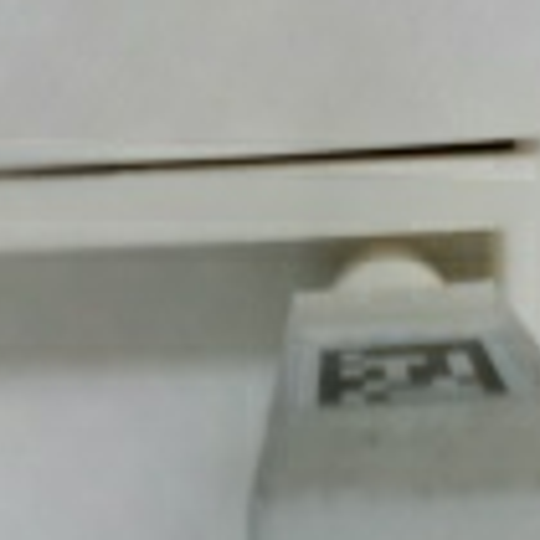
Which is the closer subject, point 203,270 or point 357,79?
point 357,79

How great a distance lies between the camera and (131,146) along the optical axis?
133mm

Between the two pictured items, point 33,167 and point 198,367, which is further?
point 198,367

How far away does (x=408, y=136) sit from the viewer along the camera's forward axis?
129 mm

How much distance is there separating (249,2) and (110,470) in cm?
6.2

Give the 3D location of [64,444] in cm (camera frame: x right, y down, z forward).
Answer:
(-3.9, 1.9, 16.3)

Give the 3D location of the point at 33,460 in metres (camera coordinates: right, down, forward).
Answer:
(-0.045, 0.021, 0.164)

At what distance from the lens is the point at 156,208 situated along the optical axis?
0.439 ft

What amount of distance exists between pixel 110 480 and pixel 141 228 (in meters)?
0.040

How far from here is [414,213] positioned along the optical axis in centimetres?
12.9

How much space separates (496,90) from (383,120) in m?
0.018

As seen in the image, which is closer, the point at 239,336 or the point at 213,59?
the point at 213,59

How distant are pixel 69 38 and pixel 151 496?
0.054 meters

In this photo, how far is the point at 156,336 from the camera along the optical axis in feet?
0.527

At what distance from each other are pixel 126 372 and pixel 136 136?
37 millimetres

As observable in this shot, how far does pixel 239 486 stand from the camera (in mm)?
160

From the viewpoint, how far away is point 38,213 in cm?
13.5

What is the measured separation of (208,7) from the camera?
13.1 centimetres

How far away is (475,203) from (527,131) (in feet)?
0.034

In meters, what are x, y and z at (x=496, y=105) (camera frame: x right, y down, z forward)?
(0.036, -0.015, 0.127)

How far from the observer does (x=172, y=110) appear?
0.133 meters
